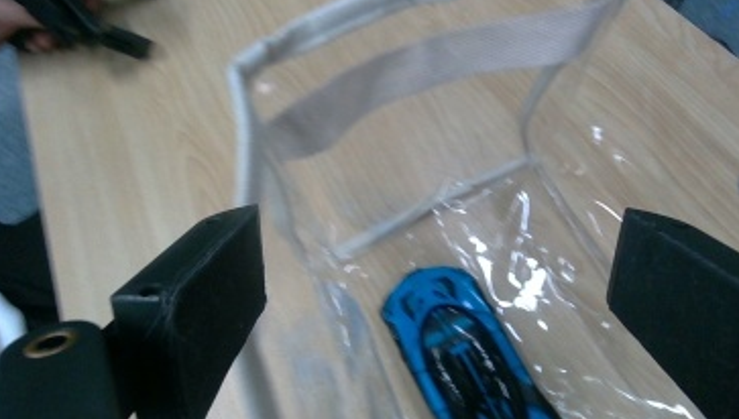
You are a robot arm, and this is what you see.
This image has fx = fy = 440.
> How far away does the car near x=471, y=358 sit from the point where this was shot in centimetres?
The car near x=471, y=358 sits 26.7 centimeters from the camera.
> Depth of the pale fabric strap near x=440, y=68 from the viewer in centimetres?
In this image, the depth of the pale fabric strap near x=440, y=68 is roughly 22.4 centimeters.
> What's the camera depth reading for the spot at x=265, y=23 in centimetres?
The camera depth at the spot at x=265, y=23 is 46.8 centimeters.
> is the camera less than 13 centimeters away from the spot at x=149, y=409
yes
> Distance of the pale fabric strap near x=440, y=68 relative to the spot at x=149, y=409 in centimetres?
The spot at x=149, y=409 and the pale fabric strap near x=440, y=68 sit about 20.0 centimeters from each other.
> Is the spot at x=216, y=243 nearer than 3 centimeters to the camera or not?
no
